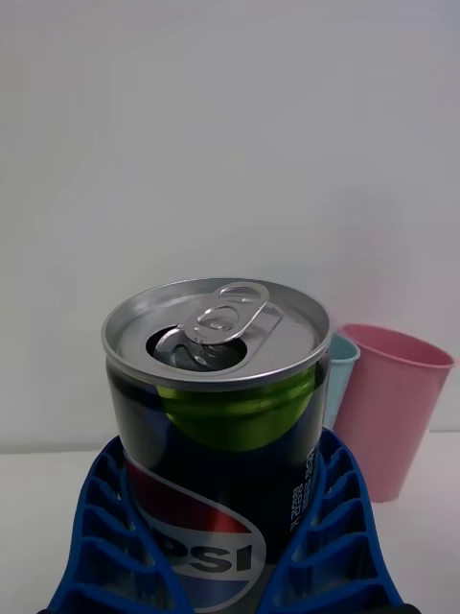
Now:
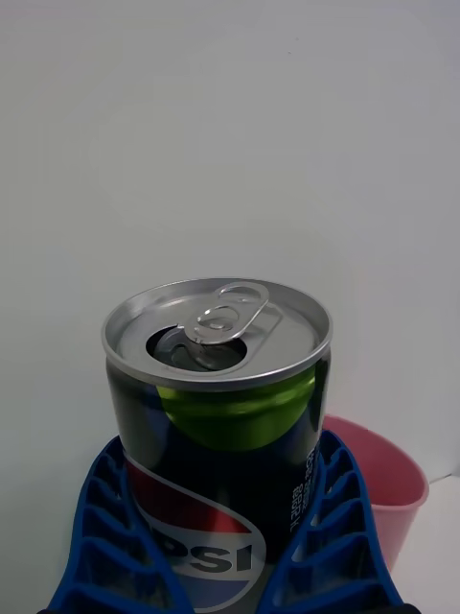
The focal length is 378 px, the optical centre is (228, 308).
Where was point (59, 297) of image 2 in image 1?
[215, 217]
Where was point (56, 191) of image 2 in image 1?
[217, 155]
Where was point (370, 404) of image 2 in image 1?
[429, 330]
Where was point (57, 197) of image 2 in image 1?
[217, 158]
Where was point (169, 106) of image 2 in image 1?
[280, 103]
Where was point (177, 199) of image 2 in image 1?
[283, 160]
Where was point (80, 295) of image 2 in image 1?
[226, 217]
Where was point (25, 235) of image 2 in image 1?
[200, 180]
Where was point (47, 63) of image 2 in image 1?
[218, 86]
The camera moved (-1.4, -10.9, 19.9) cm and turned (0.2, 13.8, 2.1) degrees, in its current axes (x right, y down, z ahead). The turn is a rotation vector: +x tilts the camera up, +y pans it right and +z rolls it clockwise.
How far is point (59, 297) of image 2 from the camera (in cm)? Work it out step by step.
Same point in image 1: (215, 217)
Lens distortion: small
Corrected for the turn = (215, 217) rotated by (-0.2, -13.8, -2.1) degrees = (118, 217)
Shift in y = 217 - 297 = -80 px
Pixels from centre = 217 - 308 = -91 px
Depth = (focal length * move down - pixels from centre * move ahead) / shift = (378 * (-10.9) - (-91) * 19.9) / (-80) = (-4120.2 - (-1810.9)) / (-80) = -2309.3 / (-80) = 28.9 cm
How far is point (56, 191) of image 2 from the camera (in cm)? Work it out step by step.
Same point in image 1: (217, 155)
Lens distortion: small
Corrected for the turn = (217, 155) rotated by (-0.2, -13.8, -2.1) degrees = (118, 153)
Shift in x = 118 - 56 = 62 px
Pixels from centre = 118 - 228 = -110 px
Depth = (focal length * move right - pixels from centre * move ahead) / shift = (378 * (-1.4) - (-110) * 19.9) / 62 = (-529.2 - (-2189)) / 62 = 1659.8 / 62 = 26.8 cm
